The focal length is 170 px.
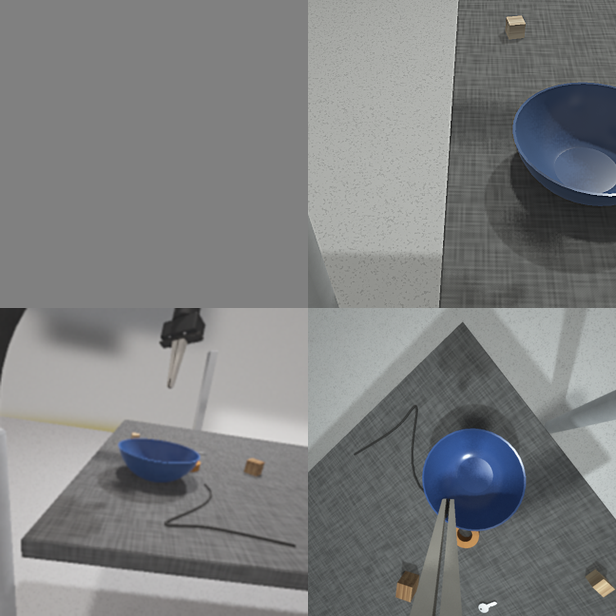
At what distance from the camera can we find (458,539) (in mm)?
353

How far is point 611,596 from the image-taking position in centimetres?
32.8

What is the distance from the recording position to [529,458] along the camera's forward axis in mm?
331

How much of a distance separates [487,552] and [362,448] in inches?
14.45

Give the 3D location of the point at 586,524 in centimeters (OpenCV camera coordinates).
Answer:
(23.4, 11.8, 32.4)

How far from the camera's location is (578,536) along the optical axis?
329 mm

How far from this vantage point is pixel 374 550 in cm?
41.7

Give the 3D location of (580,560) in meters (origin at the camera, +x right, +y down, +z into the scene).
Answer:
(0.227, 0.190, 0.332)

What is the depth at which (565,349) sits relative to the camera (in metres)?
1.104

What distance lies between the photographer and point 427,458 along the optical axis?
0.303 metres

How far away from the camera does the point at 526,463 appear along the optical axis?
33.3cm

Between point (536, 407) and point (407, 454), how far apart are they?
107.1cm

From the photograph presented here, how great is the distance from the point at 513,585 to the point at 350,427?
64.30 inches

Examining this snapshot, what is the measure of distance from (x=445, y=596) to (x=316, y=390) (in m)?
2.024

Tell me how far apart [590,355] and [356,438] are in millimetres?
1408

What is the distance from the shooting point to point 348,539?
1.408 feet

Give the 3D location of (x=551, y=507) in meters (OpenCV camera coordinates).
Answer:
(0.173, 0.087, 0.333)
